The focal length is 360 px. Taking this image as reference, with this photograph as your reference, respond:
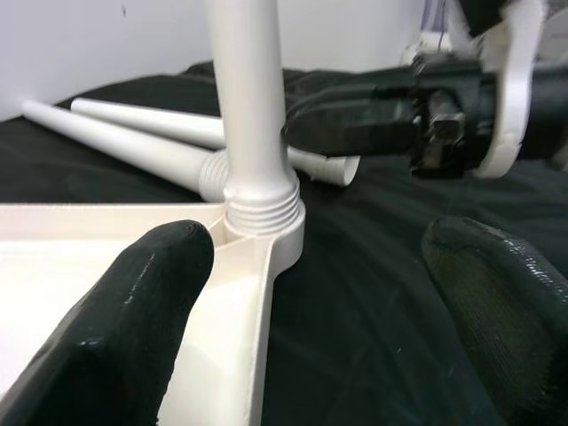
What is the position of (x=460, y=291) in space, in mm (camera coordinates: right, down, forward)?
(41, 19, 84)

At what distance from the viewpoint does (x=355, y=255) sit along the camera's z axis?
0.804ft

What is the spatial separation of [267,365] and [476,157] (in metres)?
0.146

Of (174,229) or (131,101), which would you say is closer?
(174,229)

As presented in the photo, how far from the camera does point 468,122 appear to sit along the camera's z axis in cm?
16.4

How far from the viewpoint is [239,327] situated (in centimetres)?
18.7

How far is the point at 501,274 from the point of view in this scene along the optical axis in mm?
70

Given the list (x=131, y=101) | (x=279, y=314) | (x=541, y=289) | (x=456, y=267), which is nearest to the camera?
(x=541, y=289)

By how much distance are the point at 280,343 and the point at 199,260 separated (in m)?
0.120

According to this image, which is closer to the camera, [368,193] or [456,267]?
[456,267]

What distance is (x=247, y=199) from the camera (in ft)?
0.702

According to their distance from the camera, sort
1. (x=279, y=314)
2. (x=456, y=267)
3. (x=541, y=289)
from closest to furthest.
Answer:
(x=541, y=289) < (x=456, y=267) < (x=279, y=314)

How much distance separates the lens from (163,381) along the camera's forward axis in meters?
0.071

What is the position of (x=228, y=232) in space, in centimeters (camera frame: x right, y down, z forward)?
(-3.6, 1.3, 22.4)

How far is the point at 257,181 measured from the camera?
8.34 inches

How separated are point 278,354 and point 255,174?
100 mm

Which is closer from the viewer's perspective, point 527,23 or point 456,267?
point 456,267

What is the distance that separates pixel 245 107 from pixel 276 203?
0.057m

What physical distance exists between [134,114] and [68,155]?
0.076m

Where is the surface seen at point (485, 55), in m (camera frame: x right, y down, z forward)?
(0.095, -0.074, 0.170)

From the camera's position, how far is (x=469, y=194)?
0.294 m

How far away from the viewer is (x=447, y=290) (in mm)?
89

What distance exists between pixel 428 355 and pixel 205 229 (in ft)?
0.488
